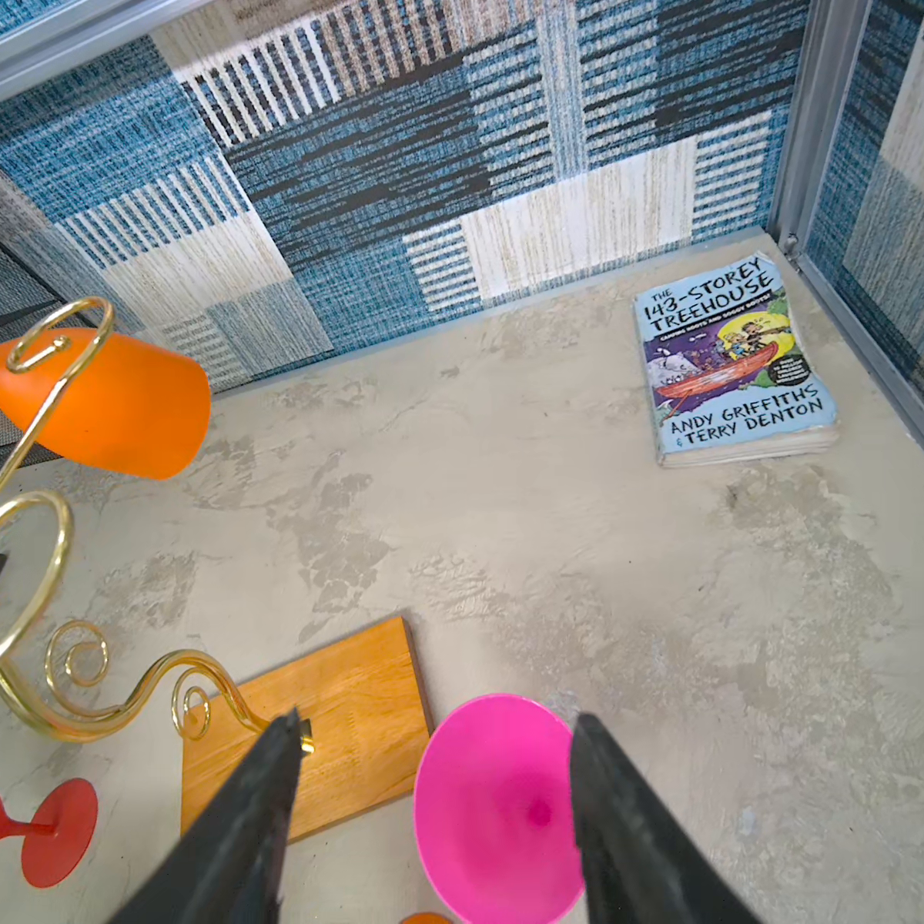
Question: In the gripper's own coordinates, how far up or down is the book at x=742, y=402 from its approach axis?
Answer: down 7.4 centimetres

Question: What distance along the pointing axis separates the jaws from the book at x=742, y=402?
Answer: 35.2 centimetres

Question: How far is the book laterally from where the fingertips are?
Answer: right 26.9 centimetres

